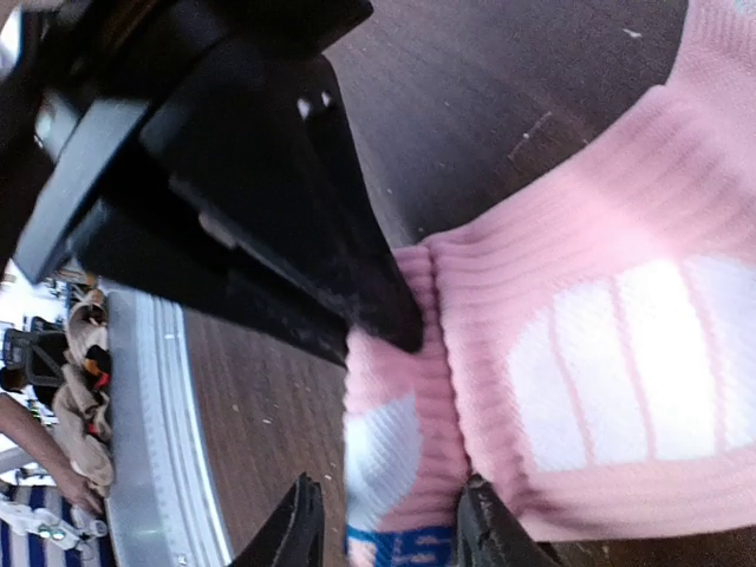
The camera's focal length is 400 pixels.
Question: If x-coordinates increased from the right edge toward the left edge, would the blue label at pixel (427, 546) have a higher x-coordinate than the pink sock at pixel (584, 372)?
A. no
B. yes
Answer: B. yes

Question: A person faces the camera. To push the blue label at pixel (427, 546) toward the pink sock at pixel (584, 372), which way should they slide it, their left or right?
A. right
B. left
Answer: B. left

